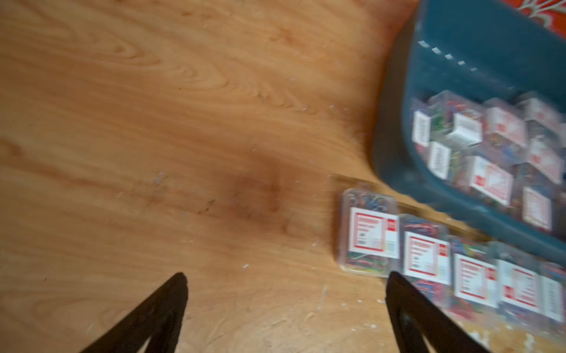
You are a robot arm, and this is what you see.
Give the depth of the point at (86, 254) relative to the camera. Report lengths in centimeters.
about 15.0 centimeters
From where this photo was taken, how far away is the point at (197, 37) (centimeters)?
about 21.3 centimeters
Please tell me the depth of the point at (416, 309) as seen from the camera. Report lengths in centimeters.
about 7.3 centimeters
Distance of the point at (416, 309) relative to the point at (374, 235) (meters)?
about 0.107 meters
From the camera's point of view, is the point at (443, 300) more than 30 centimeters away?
no
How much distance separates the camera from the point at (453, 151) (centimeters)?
about 21.7 centimeters
